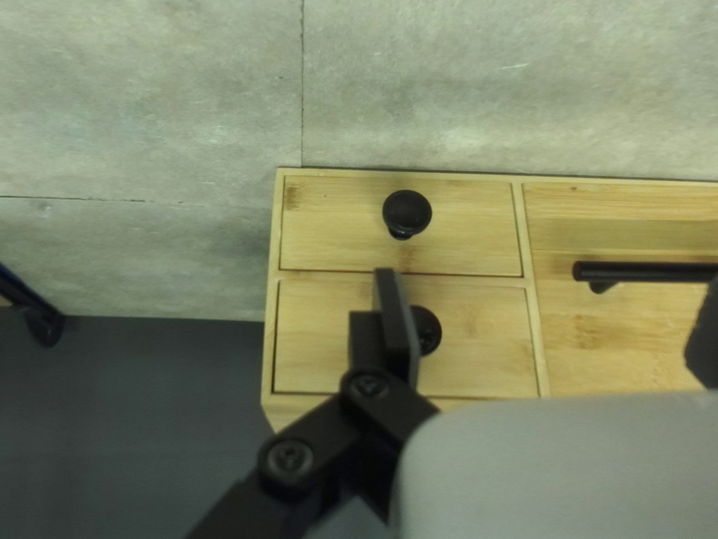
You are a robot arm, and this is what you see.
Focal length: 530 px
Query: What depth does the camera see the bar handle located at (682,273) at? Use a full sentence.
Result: The distance from the camera to the bar handle located at (682,273) comes out to 0.325 meters.
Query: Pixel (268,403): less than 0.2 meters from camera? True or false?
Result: false
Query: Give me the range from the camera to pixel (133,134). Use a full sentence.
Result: The estimated depth of pixel (133,134) from the camera is 0.334 meters.
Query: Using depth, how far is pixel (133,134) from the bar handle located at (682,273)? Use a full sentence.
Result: Taking depth into account, pixel (133,134) and the bar handle located at (682,273) are 0.344 meters apart.
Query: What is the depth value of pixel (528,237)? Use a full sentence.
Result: Pixel (528,237) is at a depth of 0.356 meters.
